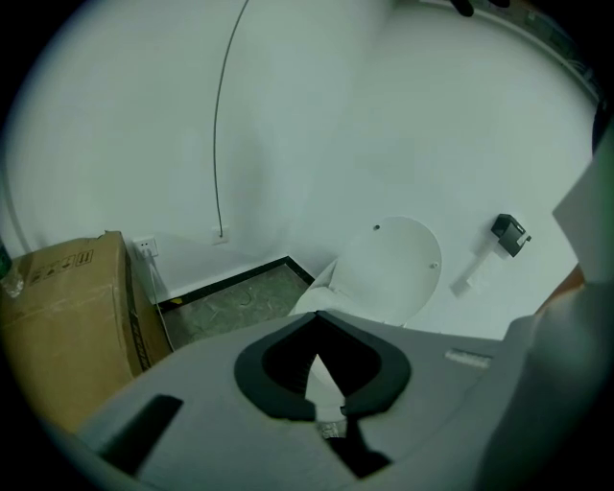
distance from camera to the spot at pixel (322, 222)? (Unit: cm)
95.8 centimeters
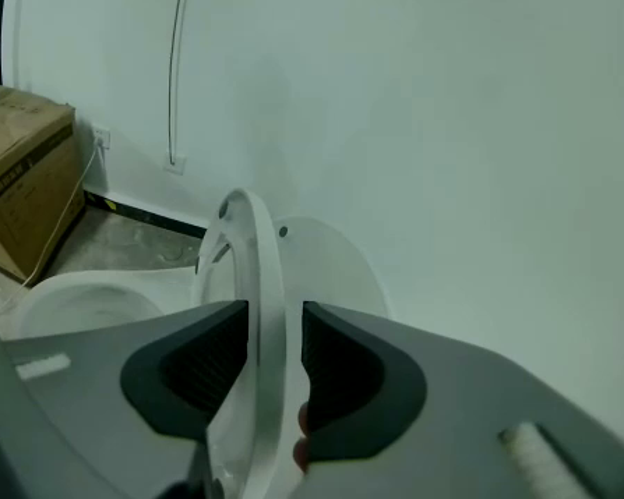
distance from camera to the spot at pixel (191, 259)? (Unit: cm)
91.0 centimeters
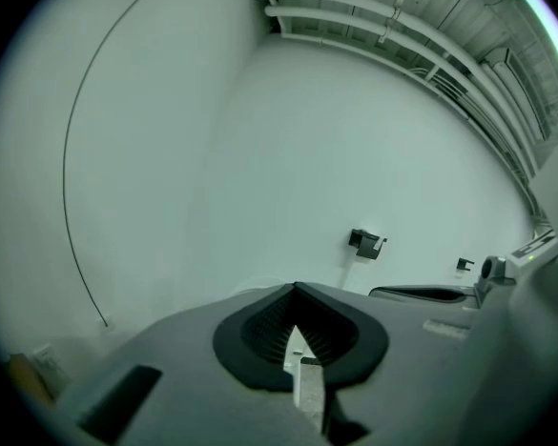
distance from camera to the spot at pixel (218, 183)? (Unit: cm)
81.9 centimeters
